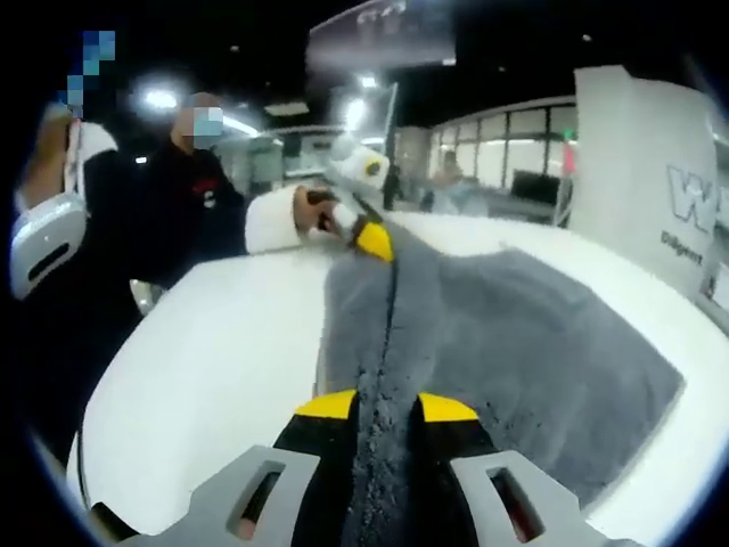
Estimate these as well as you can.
From the viewpoint of this photo, the point at (493, 292) is 201 millimeters away.
In the comparison between the point at (278, 401) and the point at (223, 221), the closer to the camera is the point at (278, 401).
Measured in 3D, the distance from the point at (190, 383) to the point at (223, 221) is 293 millimeters.
From where the picture was taken, the point at (224, 235) is about 331 millimeters away.
Between the point at (190, 383) and the point at (566, 166), the lens is nearest to the point at (190, 383).
As far as I can tell, the point at (377, 413) is 100 millimeters from the camera.
